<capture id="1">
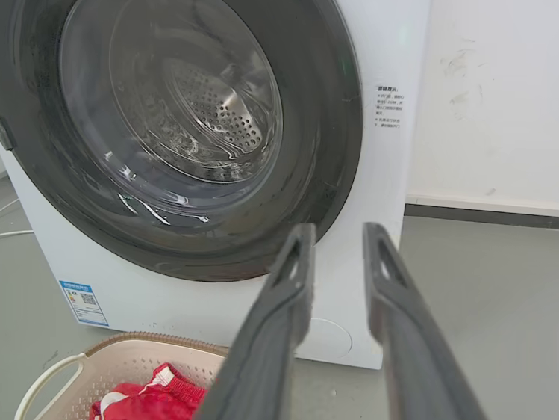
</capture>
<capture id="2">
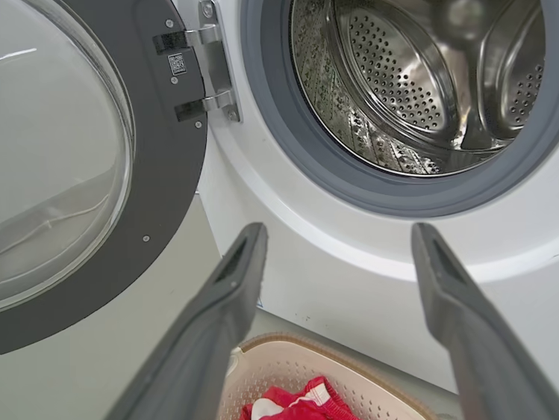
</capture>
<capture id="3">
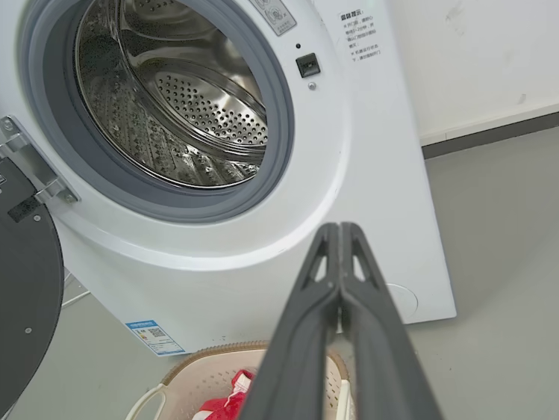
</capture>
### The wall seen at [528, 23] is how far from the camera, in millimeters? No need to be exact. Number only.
809

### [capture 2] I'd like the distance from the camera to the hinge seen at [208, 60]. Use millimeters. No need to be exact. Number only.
448

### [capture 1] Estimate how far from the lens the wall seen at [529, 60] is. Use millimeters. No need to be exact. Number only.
836

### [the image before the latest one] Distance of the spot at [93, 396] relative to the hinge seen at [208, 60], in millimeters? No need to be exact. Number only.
599

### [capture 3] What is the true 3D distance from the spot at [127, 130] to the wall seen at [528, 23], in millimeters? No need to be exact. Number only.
956

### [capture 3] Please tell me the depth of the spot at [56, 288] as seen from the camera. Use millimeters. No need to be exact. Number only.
570

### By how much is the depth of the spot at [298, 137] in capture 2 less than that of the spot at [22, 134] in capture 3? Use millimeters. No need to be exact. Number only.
78

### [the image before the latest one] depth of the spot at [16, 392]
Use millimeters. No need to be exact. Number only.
715

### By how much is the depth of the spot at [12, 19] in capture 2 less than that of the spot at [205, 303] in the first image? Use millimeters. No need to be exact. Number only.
328

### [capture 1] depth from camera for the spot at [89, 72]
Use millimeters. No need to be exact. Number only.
535

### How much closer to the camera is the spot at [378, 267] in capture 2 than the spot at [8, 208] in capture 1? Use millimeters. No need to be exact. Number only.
866

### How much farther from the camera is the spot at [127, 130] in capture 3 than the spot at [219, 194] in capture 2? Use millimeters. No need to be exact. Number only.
237

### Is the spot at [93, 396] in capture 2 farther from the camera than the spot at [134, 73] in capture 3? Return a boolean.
false

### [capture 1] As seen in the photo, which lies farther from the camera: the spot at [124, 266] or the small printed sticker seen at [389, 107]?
spot at [124, 266]

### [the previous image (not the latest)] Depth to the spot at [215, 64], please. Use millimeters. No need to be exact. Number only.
455

